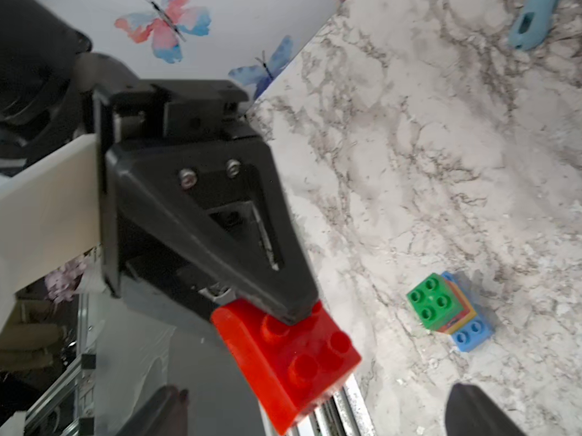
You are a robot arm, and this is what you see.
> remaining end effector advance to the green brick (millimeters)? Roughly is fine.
176
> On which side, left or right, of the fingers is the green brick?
right
